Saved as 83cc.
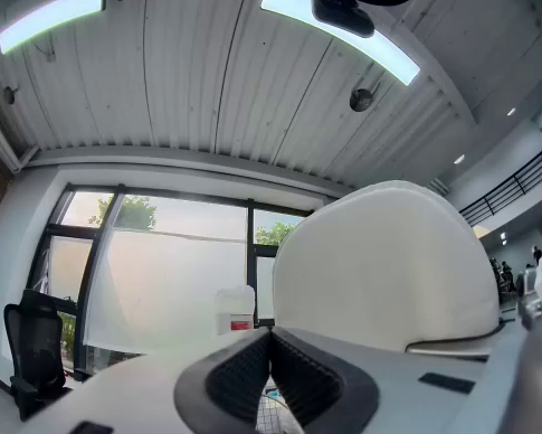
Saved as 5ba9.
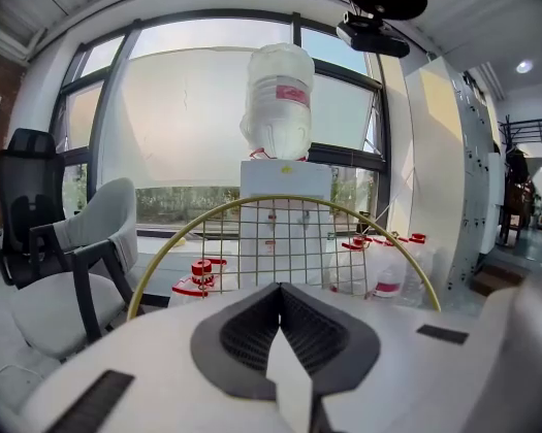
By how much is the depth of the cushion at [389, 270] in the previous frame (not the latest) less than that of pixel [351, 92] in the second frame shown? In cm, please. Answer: 93
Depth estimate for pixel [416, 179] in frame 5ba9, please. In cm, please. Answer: 88
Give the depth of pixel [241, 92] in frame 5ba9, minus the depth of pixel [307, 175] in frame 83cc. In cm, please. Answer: -124
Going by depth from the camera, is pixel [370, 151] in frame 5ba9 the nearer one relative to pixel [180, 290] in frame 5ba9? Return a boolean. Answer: false
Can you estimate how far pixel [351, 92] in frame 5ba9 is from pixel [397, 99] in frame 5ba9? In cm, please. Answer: 42
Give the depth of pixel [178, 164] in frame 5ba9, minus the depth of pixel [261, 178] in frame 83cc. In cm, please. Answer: -98
